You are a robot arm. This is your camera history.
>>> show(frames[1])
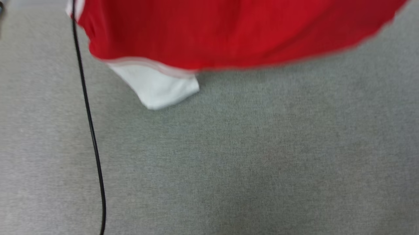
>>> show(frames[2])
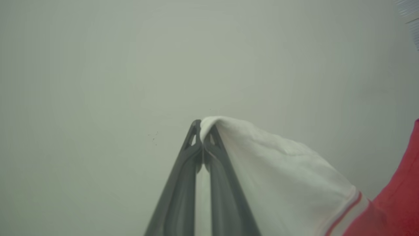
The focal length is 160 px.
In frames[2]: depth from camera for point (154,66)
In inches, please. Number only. 15.9
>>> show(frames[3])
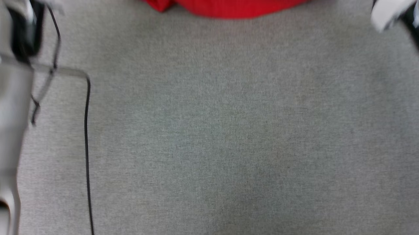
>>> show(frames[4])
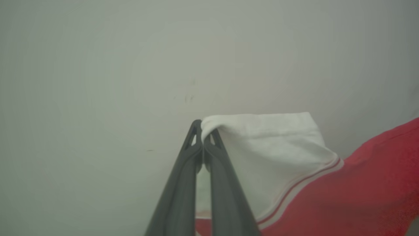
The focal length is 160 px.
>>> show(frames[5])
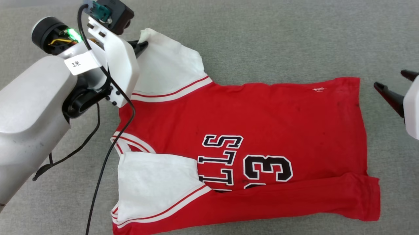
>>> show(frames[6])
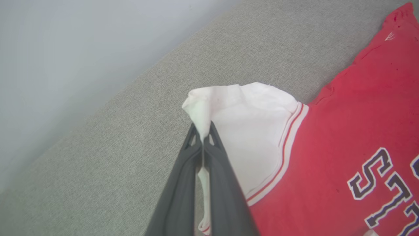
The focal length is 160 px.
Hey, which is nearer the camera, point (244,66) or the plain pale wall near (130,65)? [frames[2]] plain pale wall near (130,65)
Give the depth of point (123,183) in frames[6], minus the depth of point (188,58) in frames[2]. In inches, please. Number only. -8.2
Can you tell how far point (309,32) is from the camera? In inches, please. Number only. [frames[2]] 17.8
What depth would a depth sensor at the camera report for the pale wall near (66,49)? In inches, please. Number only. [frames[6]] 11.3
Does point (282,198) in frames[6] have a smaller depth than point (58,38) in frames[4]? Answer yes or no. yes
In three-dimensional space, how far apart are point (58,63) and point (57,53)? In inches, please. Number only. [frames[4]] 0.7
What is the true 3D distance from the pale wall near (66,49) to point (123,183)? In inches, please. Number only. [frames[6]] 10.7
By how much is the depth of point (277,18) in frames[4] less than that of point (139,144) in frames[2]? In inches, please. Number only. 3.4
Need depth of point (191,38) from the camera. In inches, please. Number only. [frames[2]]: 16.4
